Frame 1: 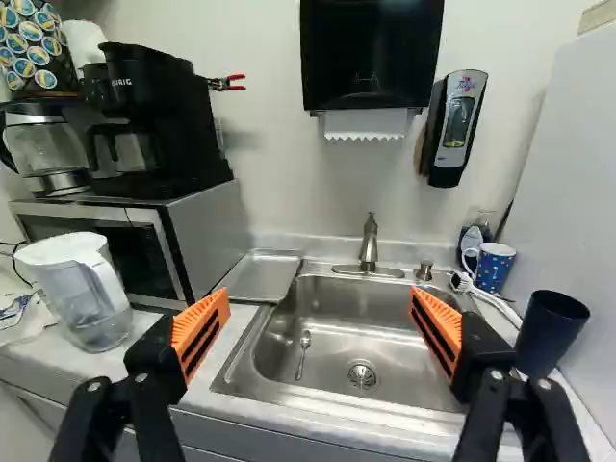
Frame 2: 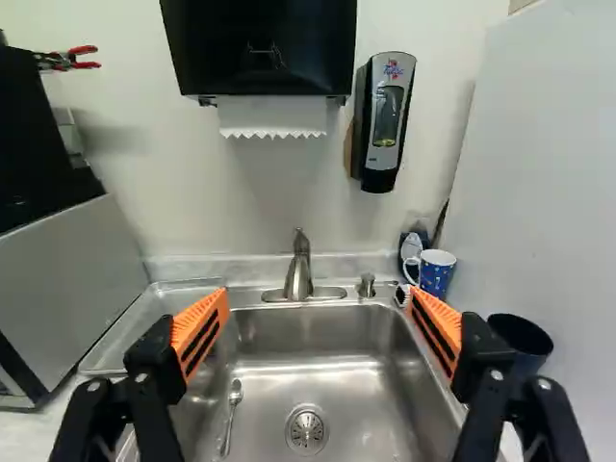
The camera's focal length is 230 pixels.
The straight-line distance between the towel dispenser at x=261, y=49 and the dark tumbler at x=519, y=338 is 64.0 cm.
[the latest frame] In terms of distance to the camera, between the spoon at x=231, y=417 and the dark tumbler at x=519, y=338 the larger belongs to the spoon.
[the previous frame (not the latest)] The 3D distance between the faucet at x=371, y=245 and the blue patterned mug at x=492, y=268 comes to 35.7 cm.
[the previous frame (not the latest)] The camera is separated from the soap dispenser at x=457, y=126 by 61.2 cm.
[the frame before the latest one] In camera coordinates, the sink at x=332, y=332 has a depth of 83.8 cm.
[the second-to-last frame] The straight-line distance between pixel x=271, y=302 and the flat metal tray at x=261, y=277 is 13.3 cm.
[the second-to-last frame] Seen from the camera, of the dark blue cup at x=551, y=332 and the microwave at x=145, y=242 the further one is the microwave.
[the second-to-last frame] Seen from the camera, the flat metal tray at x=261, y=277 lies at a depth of 79.2 cm.
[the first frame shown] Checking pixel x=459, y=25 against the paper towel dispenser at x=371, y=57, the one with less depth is the paper towel dispenser at x=371, y=57.
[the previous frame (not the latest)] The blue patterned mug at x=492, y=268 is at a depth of 67.0 cm.
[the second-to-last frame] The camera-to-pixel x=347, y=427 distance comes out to 39.9 cm.
